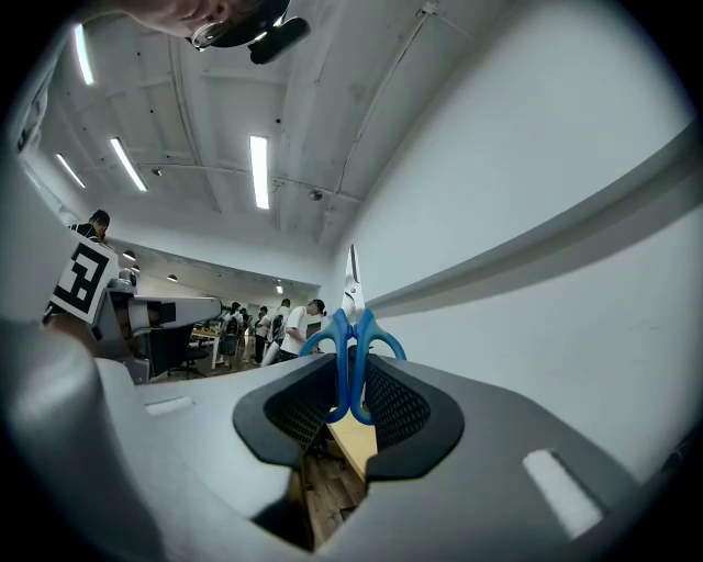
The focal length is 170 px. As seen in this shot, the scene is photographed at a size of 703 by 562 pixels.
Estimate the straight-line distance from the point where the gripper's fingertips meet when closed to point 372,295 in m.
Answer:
1.366

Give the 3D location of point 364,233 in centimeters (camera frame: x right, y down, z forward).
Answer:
(16.1, -51.9, 204.7)

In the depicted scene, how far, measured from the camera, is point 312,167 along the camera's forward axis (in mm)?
2108

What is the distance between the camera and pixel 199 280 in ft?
16.299

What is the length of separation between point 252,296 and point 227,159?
458.2cm

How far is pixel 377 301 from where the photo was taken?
151.2 cm

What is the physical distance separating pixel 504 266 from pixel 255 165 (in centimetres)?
237.2

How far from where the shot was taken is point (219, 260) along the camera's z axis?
2.852 m

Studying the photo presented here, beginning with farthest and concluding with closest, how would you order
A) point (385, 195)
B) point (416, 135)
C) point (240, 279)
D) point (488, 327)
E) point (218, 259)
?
point (240, 279)
point (218, 259)
point (385, 195)
point (416, 135)
point (488, 327)

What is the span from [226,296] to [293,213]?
175.22 inches

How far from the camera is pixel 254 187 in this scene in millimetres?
1859

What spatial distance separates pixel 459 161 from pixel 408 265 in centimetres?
69.8

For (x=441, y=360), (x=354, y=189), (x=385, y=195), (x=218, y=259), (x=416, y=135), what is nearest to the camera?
(x=441, y=360)

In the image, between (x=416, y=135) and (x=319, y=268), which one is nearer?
(x=416, y=135)

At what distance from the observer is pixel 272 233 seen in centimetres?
344.3

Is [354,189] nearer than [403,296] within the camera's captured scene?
No

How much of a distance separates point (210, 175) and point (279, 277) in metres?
2.423

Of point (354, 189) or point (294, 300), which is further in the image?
point (294, 300)

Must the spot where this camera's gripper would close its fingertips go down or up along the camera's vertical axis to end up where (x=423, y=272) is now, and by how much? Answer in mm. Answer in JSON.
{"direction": "up", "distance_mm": 61}

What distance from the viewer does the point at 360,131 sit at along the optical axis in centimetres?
135.6

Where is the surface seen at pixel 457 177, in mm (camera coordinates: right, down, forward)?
(579, -530, 733)

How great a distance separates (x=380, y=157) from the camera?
66.59 inches

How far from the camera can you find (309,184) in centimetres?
208.7

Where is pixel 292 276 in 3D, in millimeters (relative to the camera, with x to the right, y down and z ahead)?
(-1244, 39, 3384)

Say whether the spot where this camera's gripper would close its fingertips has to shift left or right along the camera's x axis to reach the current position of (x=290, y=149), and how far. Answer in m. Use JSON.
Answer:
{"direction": "left", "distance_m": 0.769}

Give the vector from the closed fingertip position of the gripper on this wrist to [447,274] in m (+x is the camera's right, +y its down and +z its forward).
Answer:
(0.519, -0.049, 0.700)

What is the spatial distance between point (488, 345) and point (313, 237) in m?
3.722
